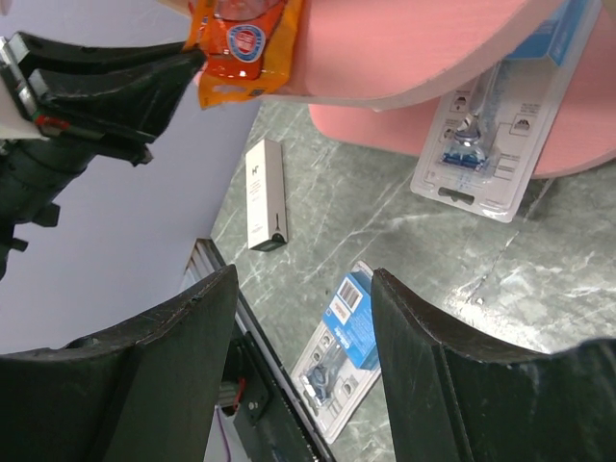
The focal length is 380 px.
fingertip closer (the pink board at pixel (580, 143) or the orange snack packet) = orange snack packet
